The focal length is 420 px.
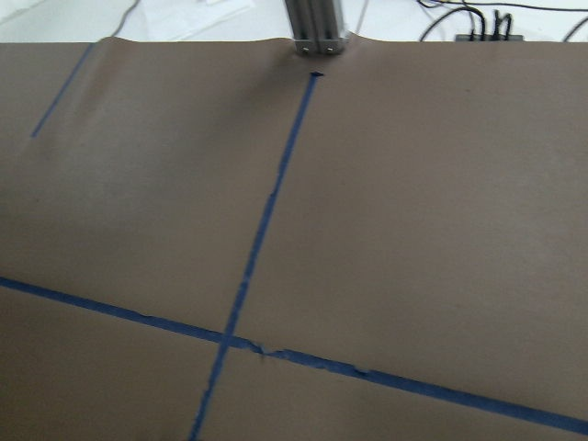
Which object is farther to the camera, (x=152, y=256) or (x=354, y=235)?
(x=152, y=256)

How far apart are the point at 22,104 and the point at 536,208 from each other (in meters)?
0.727

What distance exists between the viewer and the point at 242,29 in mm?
782

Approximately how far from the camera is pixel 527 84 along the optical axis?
0.461 m

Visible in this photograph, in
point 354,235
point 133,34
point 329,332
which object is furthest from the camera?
point 133,34

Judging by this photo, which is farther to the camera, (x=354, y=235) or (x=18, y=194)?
(x=18, y=194)

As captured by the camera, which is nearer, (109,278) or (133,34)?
(109,278)

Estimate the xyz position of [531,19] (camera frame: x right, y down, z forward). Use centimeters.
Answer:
(34.8, -29.4, 62.3)

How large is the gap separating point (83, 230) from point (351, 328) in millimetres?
345

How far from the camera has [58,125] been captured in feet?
2.028

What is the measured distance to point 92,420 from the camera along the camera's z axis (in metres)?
0.402

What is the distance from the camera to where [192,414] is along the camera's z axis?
0.383 m

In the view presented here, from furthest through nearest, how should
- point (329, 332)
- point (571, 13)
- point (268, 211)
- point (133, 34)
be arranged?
point (133, 34) → point (571, 13) → point (268, 211) → point (329, 332)

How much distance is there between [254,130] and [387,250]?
227 millimetres

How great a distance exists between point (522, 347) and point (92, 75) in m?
0.671

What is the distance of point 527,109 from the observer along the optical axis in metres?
0.446

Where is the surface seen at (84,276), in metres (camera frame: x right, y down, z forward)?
(-0.239, 0.065, 0.482)

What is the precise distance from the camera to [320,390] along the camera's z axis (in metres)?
0.368

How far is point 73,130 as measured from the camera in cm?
60.4

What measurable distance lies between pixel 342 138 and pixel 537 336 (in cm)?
27.5

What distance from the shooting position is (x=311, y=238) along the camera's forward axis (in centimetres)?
43.6

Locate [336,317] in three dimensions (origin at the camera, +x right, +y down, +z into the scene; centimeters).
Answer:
(3.8, 9.1, 39.3)

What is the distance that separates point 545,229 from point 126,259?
0.429 metres
